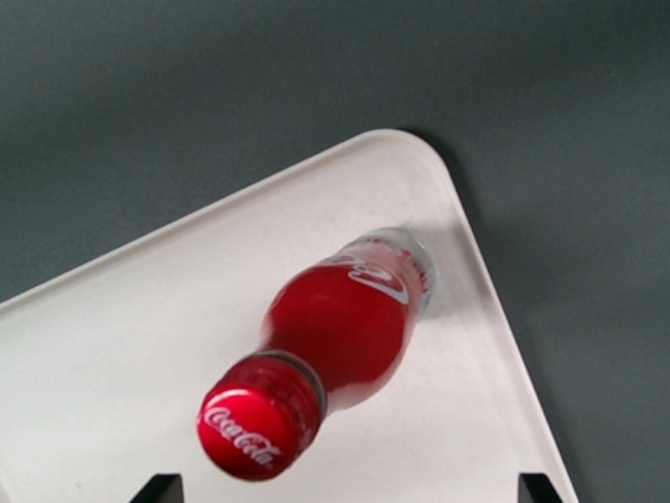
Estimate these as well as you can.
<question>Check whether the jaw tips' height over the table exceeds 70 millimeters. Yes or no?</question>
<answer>Yes.</answer>
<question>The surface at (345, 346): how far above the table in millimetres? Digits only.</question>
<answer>131</answer>
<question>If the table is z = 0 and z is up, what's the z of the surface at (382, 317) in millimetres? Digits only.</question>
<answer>111</answer>
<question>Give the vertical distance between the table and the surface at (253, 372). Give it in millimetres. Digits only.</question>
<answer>169</answer>
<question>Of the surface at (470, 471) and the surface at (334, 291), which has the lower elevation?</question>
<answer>surface at (470, 471)</answer>
